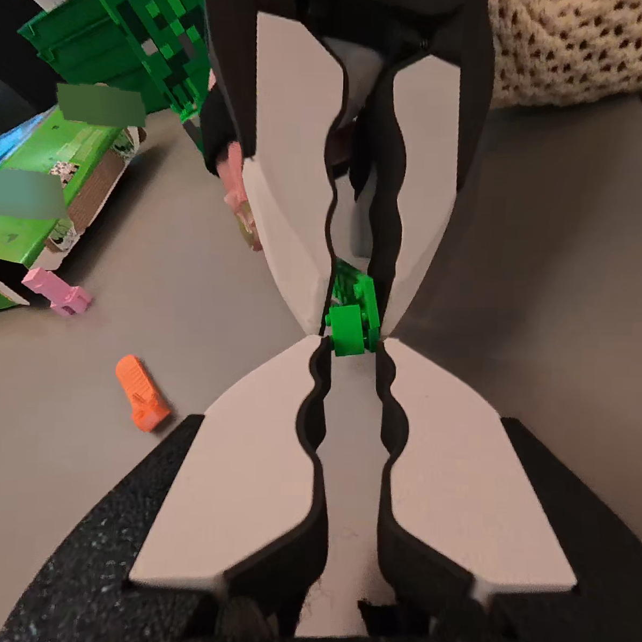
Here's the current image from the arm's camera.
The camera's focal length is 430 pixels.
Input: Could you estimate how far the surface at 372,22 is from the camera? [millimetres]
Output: 150 mm
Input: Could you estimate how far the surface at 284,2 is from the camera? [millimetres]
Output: 138 mm
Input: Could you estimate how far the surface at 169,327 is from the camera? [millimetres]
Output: 288 mm
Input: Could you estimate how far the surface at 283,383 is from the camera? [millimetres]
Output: 105 mm
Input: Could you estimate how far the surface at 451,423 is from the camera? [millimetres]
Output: 89 mm
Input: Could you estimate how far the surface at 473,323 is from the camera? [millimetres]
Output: 184 mm
